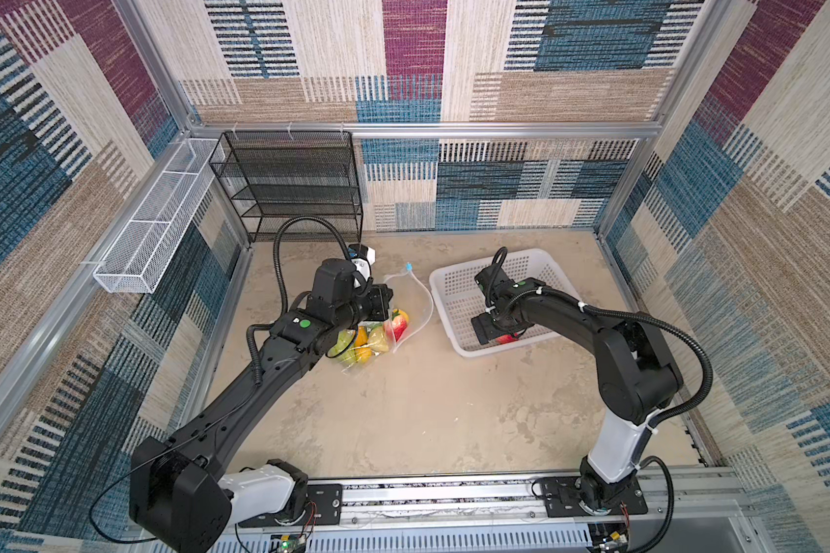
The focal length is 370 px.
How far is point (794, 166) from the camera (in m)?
0.634
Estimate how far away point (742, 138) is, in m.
0.733
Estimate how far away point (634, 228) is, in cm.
110.4
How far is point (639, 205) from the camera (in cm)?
106.8
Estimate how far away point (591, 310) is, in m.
0.576
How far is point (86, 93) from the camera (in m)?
0.658
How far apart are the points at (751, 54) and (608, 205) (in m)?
0.523
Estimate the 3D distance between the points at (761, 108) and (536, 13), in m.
0.461
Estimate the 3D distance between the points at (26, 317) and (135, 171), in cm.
35.8
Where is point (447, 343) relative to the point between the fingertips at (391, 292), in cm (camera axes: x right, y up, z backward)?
12.6, -12.4, -8.5
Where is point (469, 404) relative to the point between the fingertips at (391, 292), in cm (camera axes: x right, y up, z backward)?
17.9, -26.9, -9.1
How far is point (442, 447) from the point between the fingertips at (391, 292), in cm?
36.4
